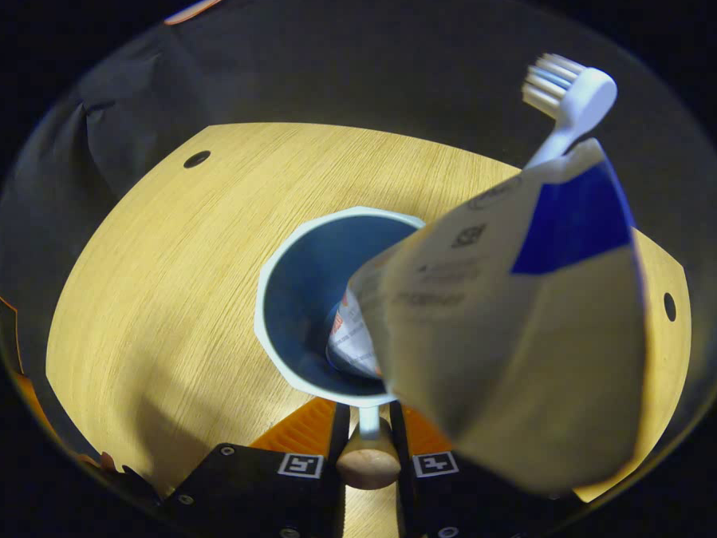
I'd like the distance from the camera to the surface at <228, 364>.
Approx. 7.0 inches.
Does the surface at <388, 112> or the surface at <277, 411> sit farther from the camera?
The surface at <388, 112>.
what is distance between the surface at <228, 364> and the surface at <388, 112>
Approx. 13.8 inches.
